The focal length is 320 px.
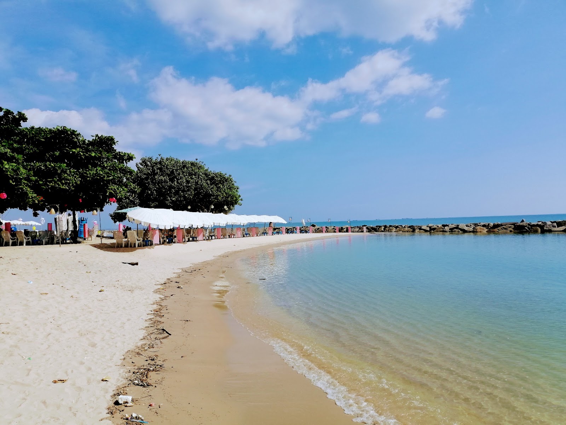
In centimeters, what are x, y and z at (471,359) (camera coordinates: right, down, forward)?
(321, 249, 548)

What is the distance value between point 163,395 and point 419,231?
2573 inches

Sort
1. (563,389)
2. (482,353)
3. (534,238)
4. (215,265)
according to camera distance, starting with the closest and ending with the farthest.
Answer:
(563,389)
(482,353)
(215,265)
(534,238)

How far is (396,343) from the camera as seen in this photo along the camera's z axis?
6227mm

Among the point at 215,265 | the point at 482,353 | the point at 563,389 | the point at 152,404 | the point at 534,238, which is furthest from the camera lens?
the point at 534,238

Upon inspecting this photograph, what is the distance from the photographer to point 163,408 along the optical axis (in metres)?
3.56

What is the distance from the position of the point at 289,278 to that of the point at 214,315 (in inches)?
253

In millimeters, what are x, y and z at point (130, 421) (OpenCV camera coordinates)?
(-1519, 2074, 3197)

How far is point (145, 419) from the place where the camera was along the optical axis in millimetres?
3295

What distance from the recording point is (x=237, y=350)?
227 inches

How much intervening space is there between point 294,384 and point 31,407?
300 cm

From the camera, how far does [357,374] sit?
4895 millimetres

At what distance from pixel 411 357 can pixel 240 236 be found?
114 feet

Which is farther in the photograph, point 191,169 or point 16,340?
point 191,169

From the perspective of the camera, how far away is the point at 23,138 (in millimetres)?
21062

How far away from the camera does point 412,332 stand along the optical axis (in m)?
6.80

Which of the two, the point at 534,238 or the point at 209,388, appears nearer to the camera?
the point at 209,388

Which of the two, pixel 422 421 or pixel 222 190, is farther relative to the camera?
pixel 222 190

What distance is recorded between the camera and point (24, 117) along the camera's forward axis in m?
19.2

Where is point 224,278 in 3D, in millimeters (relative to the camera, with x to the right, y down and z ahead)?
(-2475, 2758, 13531)

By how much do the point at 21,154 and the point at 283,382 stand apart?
70.1 feet

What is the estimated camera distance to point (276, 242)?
3669 cm

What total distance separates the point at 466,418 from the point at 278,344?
3.26 m
